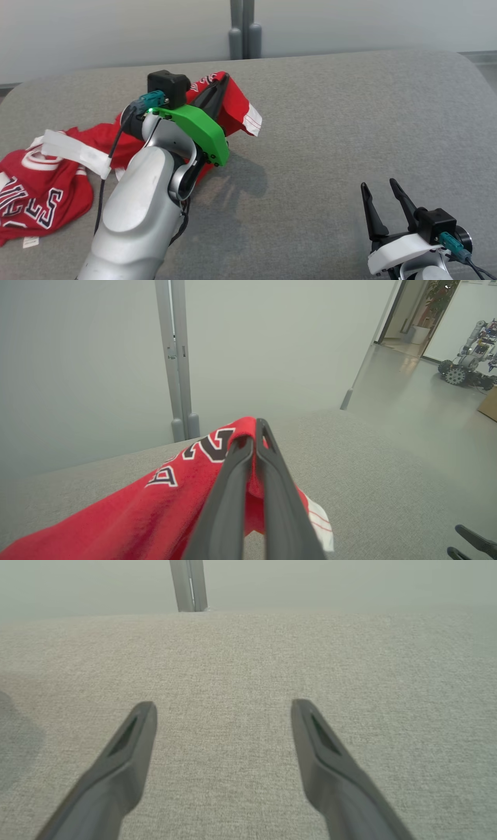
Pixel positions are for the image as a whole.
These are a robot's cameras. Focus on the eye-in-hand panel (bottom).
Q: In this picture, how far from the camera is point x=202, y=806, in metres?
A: Its depth is about 0.207 metres.
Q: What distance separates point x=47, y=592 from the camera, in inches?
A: Point x=47, y=592 sits about 30.0 inches away.
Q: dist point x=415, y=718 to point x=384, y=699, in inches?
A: Estimated: 1.1 inches.
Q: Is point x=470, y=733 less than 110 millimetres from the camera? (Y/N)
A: N
